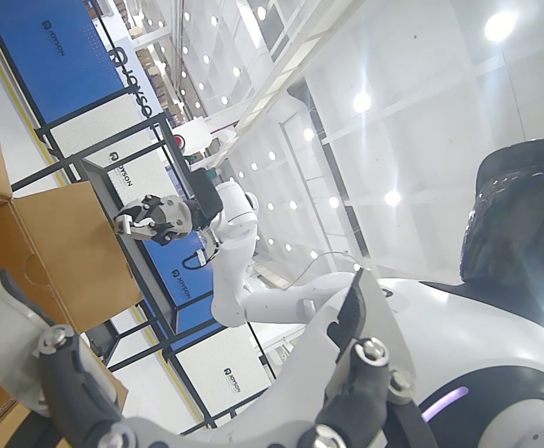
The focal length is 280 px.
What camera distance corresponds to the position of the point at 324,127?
17.272ft

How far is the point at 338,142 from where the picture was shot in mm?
5156

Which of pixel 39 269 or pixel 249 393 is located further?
pixel 249 393

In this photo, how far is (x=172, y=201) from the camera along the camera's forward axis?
46.4 centimetres

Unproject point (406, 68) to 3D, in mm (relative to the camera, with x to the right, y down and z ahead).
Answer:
(1612, -1877, 3887)

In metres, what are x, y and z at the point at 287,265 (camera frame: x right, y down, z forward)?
(0.347, 0.941, 6.549)

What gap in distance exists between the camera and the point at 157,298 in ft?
3.477

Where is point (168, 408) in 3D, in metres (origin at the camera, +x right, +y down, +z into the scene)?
(-0.969, 1.777, 2.384)

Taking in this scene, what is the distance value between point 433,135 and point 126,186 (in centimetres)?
377.7

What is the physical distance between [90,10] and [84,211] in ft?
12.192

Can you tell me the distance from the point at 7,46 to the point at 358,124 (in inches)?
176.17

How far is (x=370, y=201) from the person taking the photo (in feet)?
16.558

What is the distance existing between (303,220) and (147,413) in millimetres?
4932

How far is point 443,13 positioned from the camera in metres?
3.274

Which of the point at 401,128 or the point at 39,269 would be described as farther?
the point at 401,128

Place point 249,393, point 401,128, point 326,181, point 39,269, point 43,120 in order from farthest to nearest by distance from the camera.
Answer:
point 326,181, point 401,128, point 249,393, point 43,120, point 39,269

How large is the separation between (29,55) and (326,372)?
3.691m

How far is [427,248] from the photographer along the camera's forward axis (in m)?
4.586

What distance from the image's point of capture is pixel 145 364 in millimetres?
2403

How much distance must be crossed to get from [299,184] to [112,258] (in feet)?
18.256

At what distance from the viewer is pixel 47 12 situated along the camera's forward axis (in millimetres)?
2469

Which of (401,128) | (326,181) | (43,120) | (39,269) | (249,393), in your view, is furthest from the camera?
(326,181)

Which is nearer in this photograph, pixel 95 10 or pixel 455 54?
pixel 95 10
